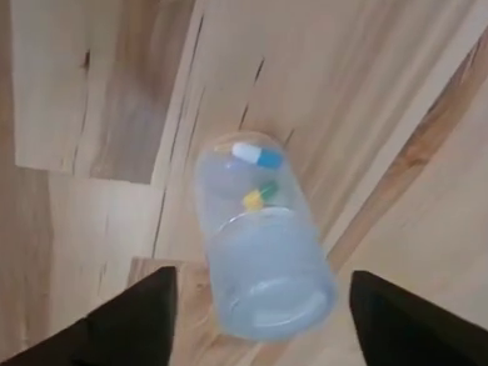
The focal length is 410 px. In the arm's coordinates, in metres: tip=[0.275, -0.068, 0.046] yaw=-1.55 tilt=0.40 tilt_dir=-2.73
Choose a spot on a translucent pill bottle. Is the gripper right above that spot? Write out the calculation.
Translucent pill bottle: at (262, 244)
Spot straight below the gripper: (270, 291)
Gap right in the picture ≈ -0.001 m
Gap up in the picture ≈ 0.009 m
Picture right, in the arm's axes = (cos(yaw), sin(yaw)) = (cos(-1.55), sin(-1.55)) = (0.021, -1.000)
Picture up, in the arm's axes = (-sin(yaw), cos(yaw)) = (1.000, 0.021)
Move = gap right × picture right + gap up × picture up = -0.001 × (0.021, -1.000) + 0.009 × (1.000, 0.021) = (0.009, 0.001) m
Goal = tip + move = (0.275, -0.068) + (0.009, 0.001) = (0.284, -0.067) m
Distance to move = √(0.009² + 0.001²) = 0.009 m
Lined up (within 0.02 m)? 0.009 < 0.02, so yes
